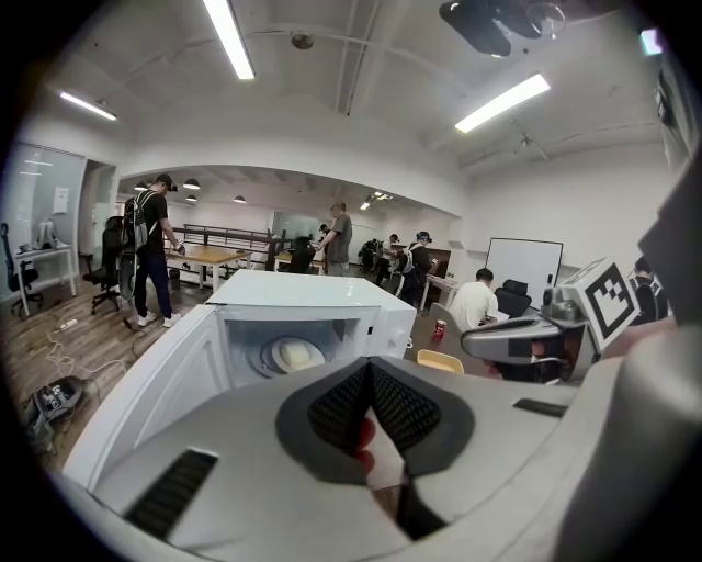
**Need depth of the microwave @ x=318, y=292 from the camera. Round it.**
0.4 m

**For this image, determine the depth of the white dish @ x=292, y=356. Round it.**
0.4 m

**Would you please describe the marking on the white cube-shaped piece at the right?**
It has a black-and-white square marker with a blocky, pixel-like pattern.

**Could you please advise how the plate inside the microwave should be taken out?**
Keep it level and lift gently

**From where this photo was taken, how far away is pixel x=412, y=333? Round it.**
0.8 m

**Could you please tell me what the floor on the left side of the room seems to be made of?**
Wood or wood-look planks

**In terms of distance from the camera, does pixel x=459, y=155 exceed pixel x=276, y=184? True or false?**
false

